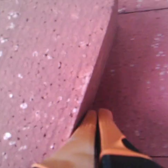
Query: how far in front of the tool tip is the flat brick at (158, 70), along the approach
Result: Approximately 0.032 metres.
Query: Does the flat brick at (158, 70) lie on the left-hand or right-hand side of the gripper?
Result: The answer is right.
